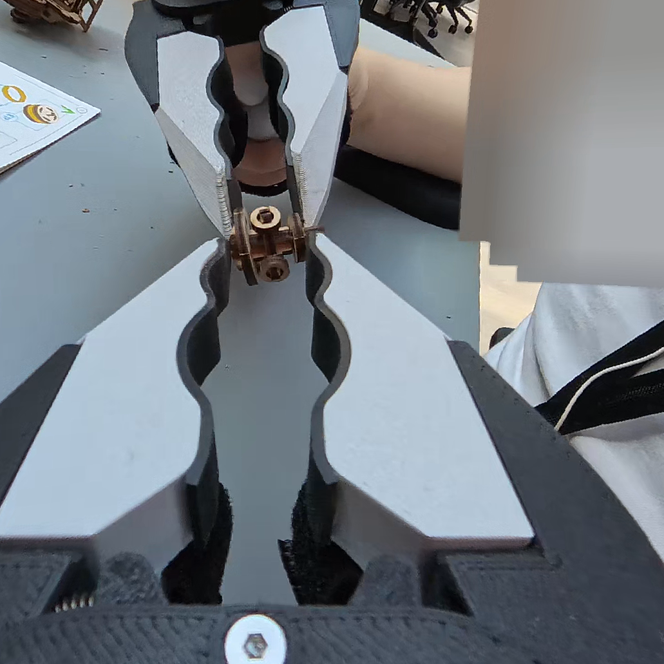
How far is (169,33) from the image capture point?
7.54 inches

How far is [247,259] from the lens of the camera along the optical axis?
0.146 m

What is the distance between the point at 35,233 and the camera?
22.7cm

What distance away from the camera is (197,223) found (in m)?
0.281

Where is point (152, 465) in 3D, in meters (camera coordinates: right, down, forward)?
(-0.026, 0.018, 0.072)

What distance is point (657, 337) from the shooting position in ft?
0.754

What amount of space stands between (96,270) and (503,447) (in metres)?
0.206

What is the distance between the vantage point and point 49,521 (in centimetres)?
6.4

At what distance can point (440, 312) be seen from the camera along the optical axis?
325 mm

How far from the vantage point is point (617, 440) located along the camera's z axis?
0.236 m

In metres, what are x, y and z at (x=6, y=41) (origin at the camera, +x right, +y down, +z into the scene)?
(-0.225, -0.201, 0.315)

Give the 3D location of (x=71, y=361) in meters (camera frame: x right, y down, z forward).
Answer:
(-0.046, 0.005, 0.087)

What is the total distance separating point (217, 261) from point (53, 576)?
0.074 metres

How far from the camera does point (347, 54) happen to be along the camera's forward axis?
0.180 m
